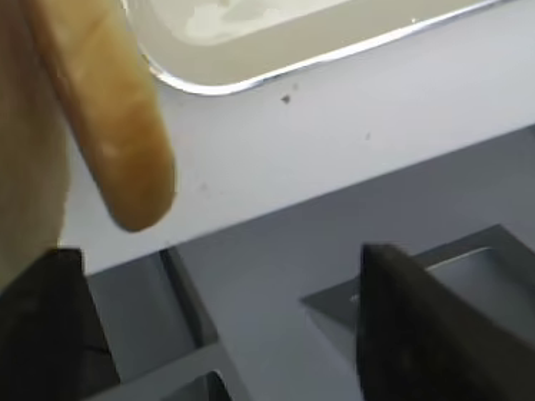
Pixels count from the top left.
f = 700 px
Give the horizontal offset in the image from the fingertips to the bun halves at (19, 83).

53mm to the left.

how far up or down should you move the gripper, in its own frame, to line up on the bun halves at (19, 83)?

15mm up.

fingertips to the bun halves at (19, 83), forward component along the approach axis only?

About 75mm.

